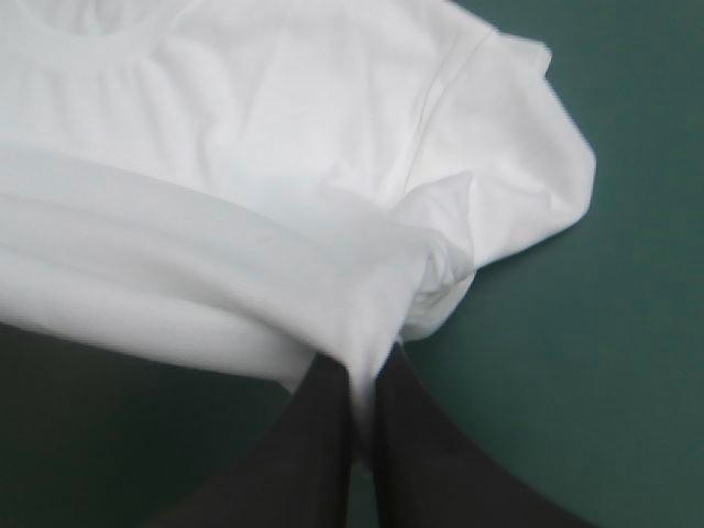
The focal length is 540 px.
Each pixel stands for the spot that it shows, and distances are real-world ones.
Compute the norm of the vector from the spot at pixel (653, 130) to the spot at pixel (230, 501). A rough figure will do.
279 millimetres
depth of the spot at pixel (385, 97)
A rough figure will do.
Close to 283 millimetres.
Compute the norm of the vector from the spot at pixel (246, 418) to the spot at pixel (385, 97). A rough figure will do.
Estimated: 175 millimetres.
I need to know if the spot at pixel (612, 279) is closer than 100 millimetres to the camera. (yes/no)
no
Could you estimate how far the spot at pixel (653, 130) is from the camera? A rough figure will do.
Close to 273 millimetres.
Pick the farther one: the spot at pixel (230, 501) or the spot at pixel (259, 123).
I think the spot at pixel (259, 123).
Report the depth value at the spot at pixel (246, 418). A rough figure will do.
It's roughly 261 millimetres from the lens.
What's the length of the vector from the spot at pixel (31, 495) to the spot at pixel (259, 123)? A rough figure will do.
My estimate is 214 millimetres.
